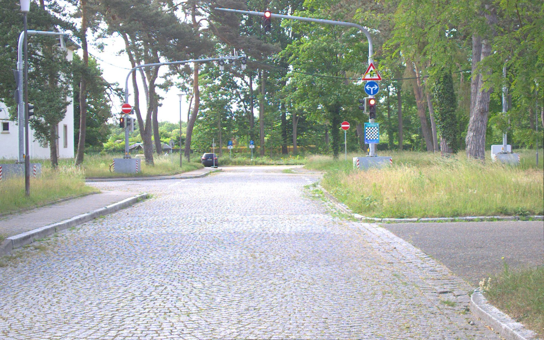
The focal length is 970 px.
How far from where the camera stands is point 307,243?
15.4m

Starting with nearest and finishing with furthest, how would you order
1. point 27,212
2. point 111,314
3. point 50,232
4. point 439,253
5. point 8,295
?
point 111,314 < point 8,295 < point 439,253 < point 50,232 < point 27,212

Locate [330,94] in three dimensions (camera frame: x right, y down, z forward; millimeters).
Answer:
(4269, -5028, 68479)

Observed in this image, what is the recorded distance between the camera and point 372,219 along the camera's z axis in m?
21.3

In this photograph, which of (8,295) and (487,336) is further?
(8,295)

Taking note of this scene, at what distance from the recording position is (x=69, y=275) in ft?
39.0

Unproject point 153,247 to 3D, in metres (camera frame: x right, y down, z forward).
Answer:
(-1.79, 1.23, 14.94)

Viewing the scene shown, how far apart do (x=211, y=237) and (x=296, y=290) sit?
602 cm

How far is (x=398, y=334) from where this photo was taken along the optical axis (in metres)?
8.02

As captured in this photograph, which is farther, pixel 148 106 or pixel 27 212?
pixel 148 106

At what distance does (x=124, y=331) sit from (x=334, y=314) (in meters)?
2.02

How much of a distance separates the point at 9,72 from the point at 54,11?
434cm

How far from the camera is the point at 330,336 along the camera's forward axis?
7.88 meters

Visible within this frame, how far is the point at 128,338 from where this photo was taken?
7.69 metres

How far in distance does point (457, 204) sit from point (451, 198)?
48 cm

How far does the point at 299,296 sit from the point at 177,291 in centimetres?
128

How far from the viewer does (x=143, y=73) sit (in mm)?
63768

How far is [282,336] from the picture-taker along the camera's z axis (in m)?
7.90

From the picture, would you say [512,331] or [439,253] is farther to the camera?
[439,253]

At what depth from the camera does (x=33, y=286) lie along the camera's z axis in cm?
1113

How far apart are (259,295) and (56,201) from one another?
16485mm

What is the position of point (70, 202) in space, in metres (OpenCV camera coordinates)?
(-5.50, 0.97, 26.73)

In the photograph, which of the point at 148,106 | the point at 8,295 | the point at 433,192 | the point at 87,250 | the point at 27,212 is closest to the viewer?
the point at 8,295
